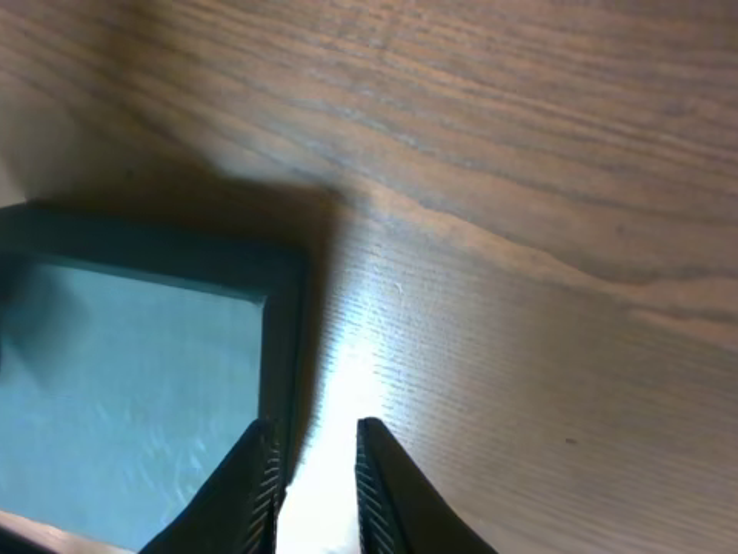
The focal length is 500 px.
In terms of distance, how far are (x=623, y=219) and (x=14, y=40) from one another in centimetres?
36.7

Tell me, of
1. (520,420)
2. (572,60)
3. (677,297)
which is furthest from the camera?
(520,420)

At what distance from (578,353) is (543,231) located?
0.074m

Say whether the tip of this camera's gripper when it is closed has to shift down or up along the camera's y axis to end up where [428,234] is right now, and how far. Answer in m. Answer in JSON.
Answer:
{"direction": "up", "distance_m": 0.058}

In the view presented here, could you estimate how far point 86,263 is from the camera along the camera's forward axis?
0.235 meters

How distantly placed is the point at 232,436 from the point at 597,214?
220mm

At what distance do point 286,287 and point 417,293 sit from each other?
8.1cm

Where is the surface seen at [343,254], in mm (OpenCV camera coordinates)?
(-16, -13, 297)

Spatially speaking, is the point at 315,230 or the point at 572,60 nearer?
the point at 572,60

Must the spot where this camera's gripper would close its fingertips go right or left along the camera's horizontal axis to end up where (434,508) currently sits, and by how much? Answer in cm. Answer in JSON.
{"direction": "right", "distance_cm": 1.8}

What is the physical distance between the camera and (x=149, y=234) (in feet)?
0.939

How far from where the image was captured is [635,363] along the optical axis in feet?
0.962

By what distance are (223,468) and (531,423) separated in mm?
278

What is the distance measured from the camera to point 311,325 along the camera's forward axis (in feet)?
1.030

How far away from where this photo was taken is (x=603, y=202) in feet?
0.883

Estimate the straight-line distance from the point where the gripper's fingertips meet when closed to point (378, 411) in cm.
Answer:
23.8

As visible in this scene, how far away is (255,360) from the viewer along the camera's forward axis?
0.763 feet

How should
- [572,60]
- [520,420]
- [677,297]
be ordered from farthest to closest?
[520,420] → [677,297] → [572,60]

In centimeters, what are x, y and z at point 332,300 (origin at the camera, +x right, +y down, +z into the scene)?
(-2.3, 1.5, 30.7)

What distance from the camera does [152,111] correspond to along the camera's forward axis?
0.286 metres

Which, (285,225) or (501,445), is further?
(501,445)

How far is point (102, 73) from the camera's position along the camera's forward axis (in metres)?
0.282

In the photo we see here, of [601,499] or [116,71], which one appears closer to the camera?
[116,71]

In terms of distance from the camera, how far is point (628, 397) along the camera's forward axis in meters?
0.300

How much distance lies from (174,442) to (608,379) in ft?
0.799

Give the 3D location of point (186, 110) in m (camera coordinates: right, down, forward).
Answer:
(-0.107, -0.098, 0.283)

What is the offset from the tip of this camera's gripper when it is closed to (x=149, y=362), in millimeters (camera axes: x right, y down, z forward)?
(-101, 9, 148)
